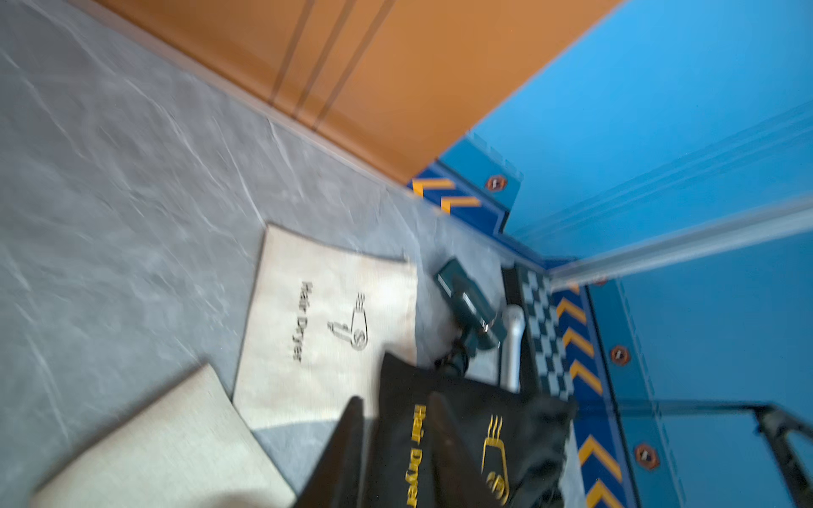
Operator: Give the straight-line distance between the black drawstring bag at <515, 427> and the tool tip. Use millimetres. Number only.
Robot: 270
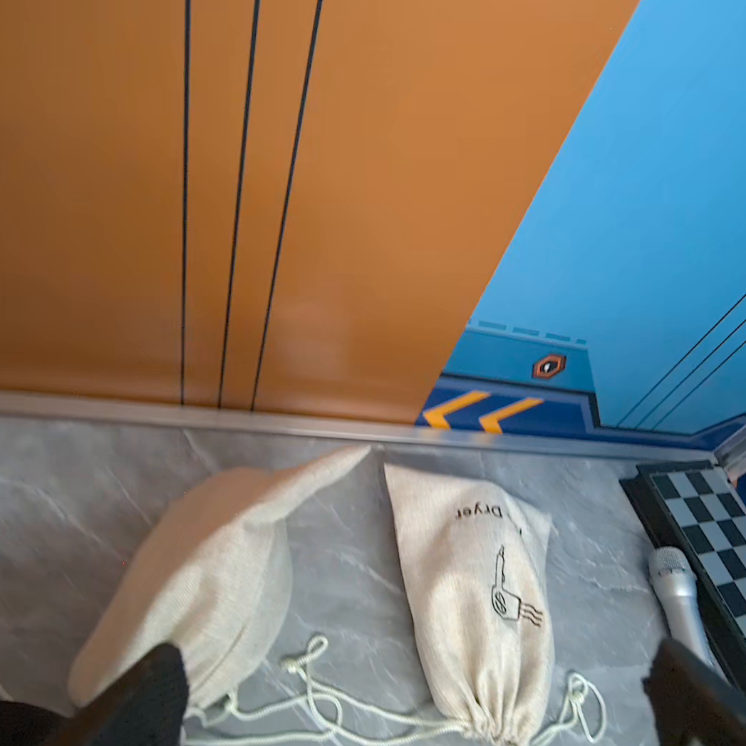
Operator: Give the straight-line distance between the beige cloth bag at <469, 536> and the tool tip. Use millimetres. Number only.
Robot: 360
